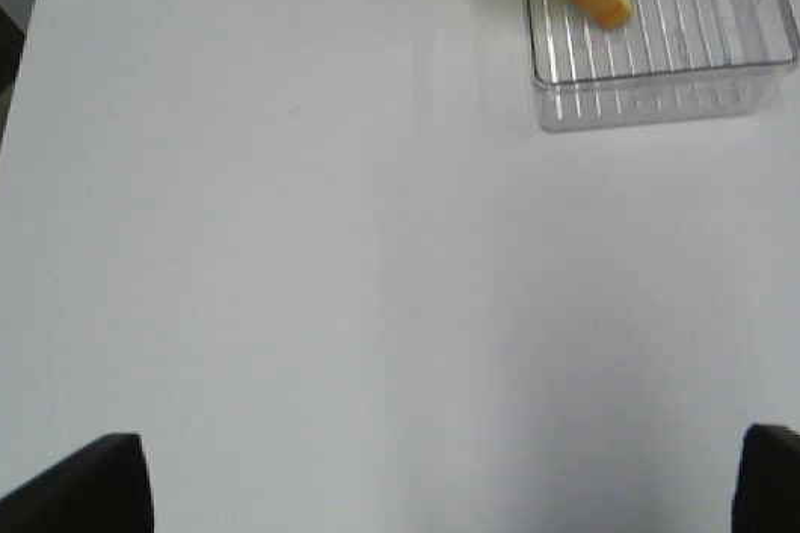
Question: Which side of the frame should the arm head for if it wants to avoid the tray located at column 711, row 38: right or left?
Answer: left

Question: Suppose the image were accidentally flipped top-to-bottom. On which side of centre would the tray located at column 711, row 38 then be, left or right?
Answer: right

